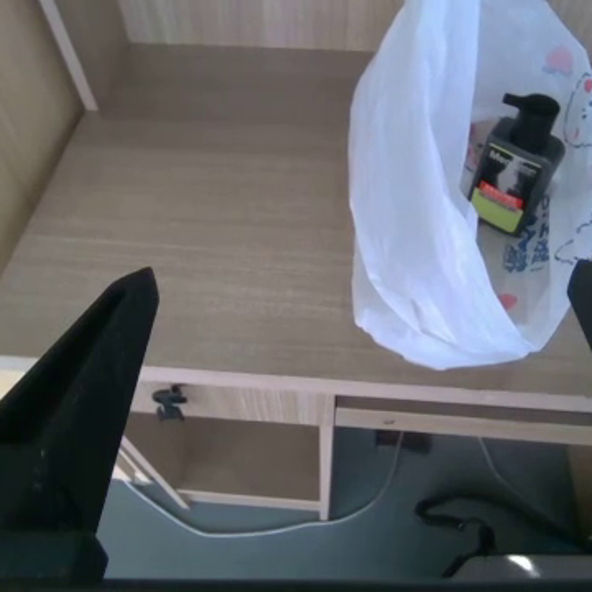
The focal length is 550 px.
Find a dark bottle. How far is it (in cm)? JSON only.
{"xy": [520, 158], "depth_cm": 46.6}
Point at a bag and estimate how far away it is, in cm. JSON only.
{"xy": [459, 286], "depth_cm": 35.3}
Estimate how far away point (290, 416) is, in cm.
57.1
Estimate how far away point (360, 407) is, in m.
0.535
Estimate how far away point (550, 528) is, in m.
1.056
